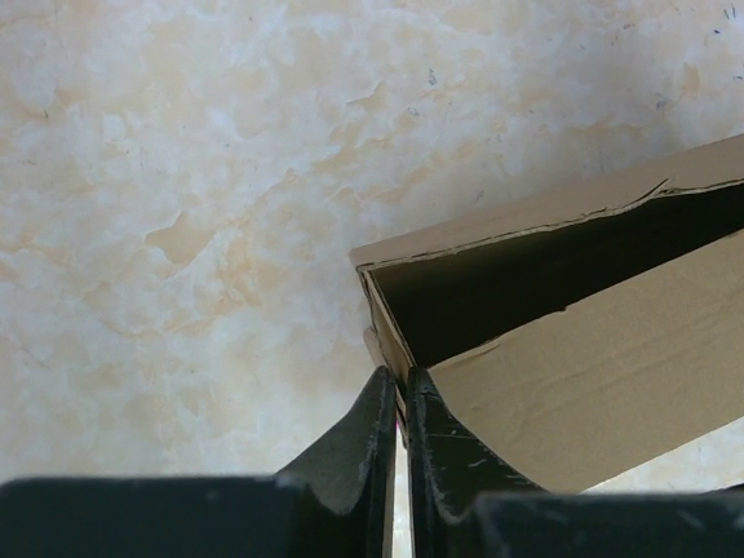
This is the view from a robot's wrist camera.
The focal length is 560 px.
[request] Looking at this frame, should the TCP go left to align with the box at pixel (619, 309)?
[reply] nope
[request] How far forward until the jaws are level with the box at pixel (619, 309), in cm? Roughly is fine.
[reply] 4 cm
